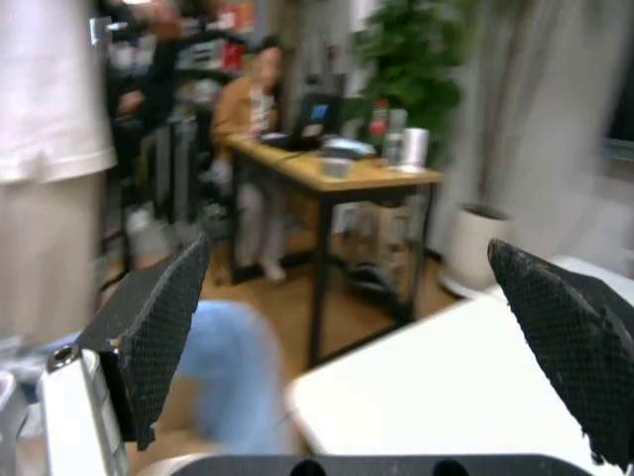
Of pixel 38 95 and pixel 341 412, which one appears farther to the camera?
pixel 38 95

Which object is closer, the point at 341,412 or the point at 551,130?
the point at 341,412

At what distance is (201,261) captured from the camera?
10.9cm

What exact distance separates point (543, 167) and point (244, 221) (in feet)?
6.482

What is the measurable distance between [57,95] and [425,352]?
25.50 inches

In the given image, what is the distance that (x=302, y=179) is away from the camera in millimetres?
1345

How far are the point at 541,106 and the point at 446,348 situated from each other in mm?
2280

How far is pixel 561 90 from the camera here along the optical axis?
77.97 inches

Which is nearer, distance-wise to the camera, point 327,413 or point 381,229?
point 327,413

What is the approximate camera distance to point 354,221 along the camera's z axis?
2630mm

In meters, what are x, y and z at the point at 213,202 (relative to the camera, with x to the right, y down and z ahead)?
(-0.694, -0.200, 2.242)

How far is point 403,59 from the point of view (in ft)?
7.896

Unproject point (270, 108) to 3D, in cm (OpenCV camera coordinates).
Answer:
(-27.3, -64.4, 208.6)

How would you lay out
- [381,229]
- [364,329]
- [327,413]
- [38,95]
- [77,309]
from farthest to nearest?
1. [381,229]
2. [364,329]
3. [77,309]
4. [38,95]
5. [327,413]

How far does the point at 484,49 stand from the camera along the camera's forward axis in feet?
7.212

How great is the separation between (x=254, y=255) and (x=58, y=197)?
155.3 cm

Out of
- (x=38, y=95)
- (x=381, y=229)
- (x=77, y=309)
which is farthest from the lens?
(x=381, y=229)

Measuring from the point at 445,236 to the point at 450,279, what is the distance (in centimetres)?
56.9

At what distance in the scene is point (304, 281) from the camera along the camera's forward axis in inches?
90.57

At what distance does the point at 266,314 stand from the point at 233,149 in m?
0.756

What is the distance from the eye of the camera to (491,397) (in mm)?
326

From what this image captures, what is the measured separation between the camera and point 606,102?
1819 mm

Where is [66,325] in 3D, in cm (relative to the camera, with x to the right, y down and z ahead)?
(-50.7, 13.0, 65.7)
